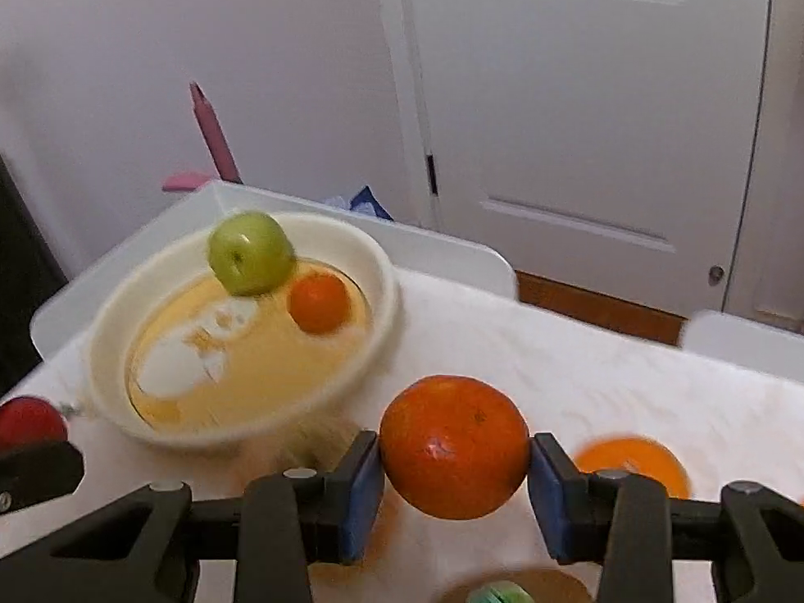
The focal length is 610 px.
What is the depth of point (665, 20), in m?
0.979
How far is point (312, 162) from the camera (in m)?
1.232
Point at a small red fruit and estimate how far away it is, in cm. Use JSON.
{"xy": [21, 421], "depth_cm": 15.9}
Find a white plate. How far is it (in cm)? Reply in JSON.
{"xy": [326, 239], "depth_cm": 40.6}
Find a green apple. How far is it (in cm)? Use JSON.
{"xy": [248, 250], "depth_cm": 37.1}
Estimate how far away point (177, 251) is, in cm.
40.1
